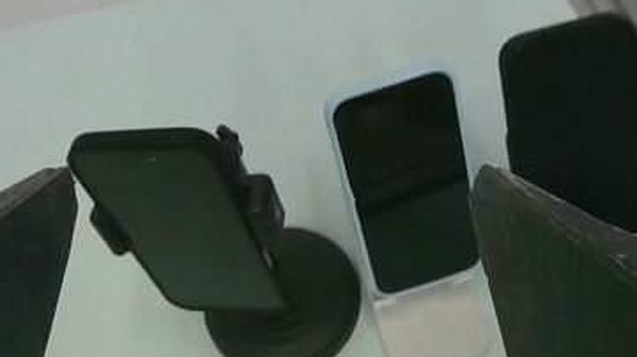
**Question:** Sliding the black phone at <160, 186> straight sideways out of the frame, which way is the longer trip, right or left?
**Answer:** right

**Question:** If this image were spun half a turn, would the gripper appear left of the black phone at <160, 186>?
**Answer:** yes

